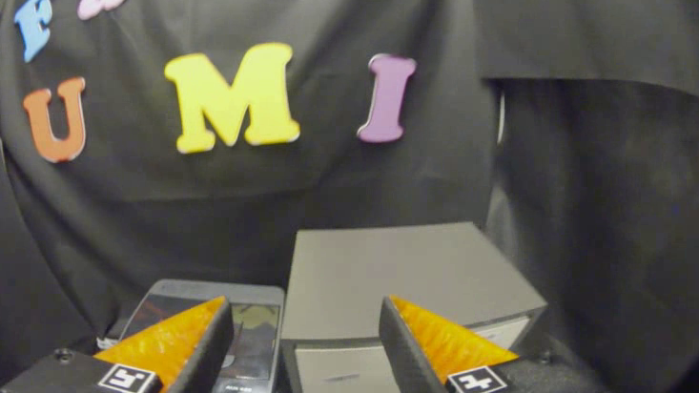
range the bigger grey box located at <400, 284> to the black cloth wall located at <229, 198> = 0.564 metres.
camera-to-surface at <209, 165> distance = 0.780 metres.
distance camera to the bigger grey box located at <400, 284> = 0.500 metres.
